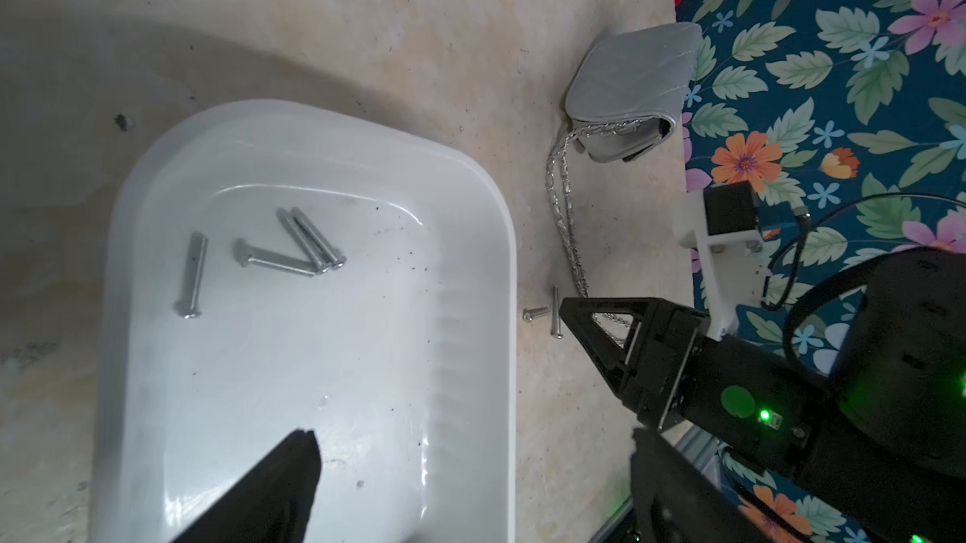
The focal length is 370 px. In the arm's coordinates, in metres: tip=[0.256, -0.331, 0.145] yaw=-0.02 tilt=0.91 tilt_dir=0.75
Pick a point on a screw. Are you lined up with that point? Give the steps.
Screw: at (306, 225)
Going straight down, the gripper lands at: (311, 365)
Error right in the picture ~ -0.007 m
Error up in the picture ~ 0.068 m
Picture right, in the arm's axes = (cos(yaw), sin(yaw)) = (cos(-0.02), sin(-0.02)) = (1.000, -0.020)
Picture up, in the arm's axes = (-sin(yaw), cos(yaw)) = (0.020, 1.000)
Move = error right * picture right + error up * picture up = -0.007 * (1.000, -0.020) + 0.068 * (0.020, 1.000) = (-0.006, 0.068) m
New position = tip + move = (0.256, -0.331) + (-0.006, 0.068) = (0.250, -0.263) m
Length of the move = sqrt((-0.006)**2 + 0.068**2) = 0.068 m
Lined up (within 0.02 m)? 0.068 >= 0.02, so no
